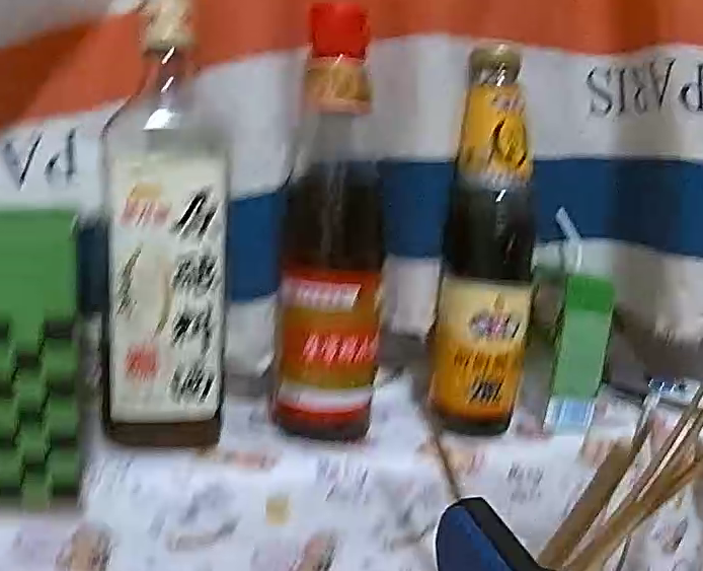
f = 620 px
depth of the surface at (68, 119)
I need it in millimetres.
Approx. 363 mm.
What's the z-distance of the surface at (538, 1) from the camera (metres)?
Approx. 0.405 m.
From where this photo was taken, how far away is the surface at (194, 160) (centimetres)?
Approx. 30.8 cm.
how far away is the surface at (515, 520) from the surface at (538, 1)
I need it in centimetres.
Approx. 35.3 cm.
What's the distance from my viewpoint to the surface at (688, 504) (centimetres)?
Approx. 48.9 cm.
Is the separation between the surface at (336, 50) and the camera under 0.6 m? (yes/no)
Yes.
